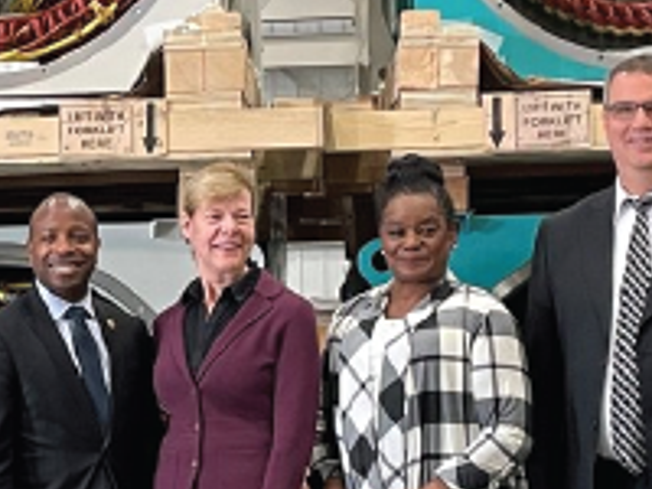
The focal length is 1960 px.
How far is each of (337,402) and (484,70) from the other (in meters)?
1.26

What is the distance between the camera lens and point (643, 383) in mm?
3866

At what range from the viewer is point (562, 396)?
13.3 ft

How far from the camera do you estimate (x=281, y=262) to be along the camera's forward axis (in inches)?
220

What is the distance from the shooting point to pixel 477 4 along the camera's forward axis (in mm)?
4945

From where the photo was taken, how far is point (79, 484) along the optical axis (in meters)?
3.97

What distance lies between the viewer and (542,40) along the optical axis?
497 cm

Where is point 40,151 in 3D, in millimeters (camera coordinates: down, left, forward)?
(-220, 675, 4616)

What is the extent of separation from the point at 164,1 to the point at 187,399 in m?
1.26

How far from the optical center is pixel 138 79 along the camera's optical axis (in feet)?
15.6

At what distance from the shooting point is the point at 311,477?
413 centimetres

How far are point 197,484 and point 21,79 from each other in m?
1.34

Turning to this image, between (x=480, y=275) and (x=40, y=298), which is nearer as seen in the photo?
(x=40, y=298)

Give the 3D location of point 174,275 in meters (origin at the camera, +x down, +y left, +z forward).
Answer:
(0.08, 0.38, 4.92)

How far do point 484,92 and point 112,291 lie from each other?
1.05 metres

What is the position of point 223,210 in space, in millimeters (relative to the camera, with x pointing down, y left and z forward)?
(-68, 206, 3944)

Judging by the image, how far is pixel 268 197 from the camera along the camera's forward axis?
210 inches

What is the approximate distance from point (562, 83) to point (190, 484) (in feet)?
5.34

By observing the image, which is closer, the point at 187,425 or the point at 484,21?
the point at 187,425

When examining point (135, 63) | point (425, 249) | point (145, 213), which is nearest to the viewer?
point (425, 249)

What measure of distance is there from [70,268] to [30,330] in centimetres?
15

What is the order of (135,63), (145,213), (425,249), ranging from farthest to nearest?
(145,213), (135,63), (425,249)
